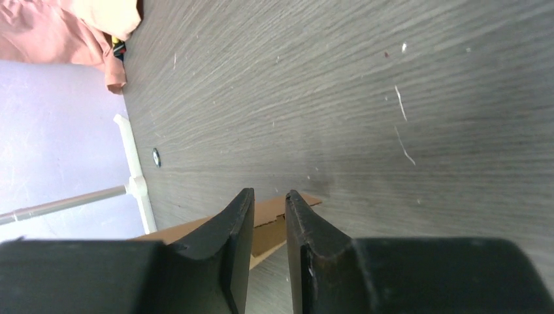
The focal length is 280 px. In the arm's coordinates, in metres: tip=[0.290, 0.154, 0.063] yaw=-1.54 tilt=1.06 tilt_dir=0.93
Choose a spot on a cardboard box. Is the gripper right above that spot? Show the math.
Cardboard box: pixel (270, 226)
Spot straight below the gripper: (335, 174)
Offset right in the picture ≈ -0.005 m
Offset up in the picture ≈ -0.022 m
Picture right, in the arm's axes = (cos(yaw), sin(yaw)) = (cos(-1.54), sin(-1.54)) = (0.031, -1.000)
Picture up, in the arm's axes = (-sin(yaw), cos(yaw)) = (1.000, 0.031)
Move = offset right × picture right + offset up × picture up = -0.005 × (0.031, -1.000) + (-0.022) × (1.000, 0.031) = (-0.022, 0.004) m
New position = tip + move = (0.290, 0.154) + (-0.022, 0.004) = (0.268, 0.158) m
Length of the move = √((-0.022)² + 0.004²) = 0.022 m
Lined up (within 0.02 m)? 0.022 ≥ 0.02, so no
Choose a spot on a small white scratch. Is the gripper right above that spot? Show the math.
Small white scratch: pixel (395, 125)
Spot straight below the gripper: (335, 174)
Offset right in the picture ≈ 0.037 m
Offset up in the picture ≈ 0.037 m
Picture right, in the arm's axes = (cos(yaw), sin(yaw)) = (cos(-1.54), sin(-1.54)) = (0.031, -1.000)
Picture up, in the arm's axes = (-sin(yaw), cos(yaw)) = (1.000, 0.031)
Move = offset right × picture right + offset up × picture up = 0.037 × (0.031, -1.000) + 0.037 × (1.000, 0.031) = (0.038, -0.036) m
New position = tip + move = (0.290, 0.154) + (0.038, -0.036) = (0.328, 0.118) m
Length of the move = √(0.038² + (-0.036)²) = 0.052 m
Lined up (within 0.02 m)? 0.052 ≥ 0.02, so no
